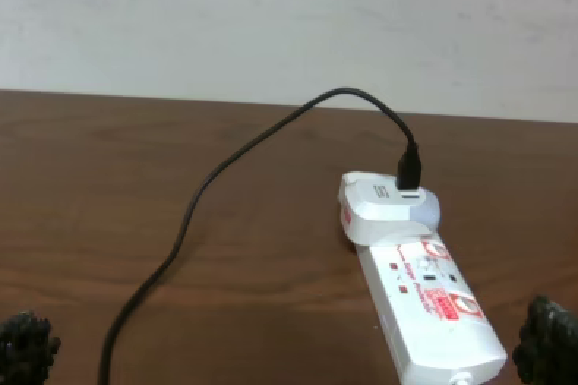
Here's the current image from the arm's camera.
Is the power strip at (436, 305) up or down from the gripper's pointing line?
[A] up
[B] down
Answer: B
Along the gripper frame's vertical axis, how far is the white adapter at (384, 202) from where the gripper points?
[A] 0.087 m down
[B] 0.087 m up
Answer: A
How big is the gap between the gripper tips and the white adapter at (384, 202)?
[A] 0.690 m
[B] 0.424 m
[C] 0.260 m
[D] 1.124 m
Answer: C
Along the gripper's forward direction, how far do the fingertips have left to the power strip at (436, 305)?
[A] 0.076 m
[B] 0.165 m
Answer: B
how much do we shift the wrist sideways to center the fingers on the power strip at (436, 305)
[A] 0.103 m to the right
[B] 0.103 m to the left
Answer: A
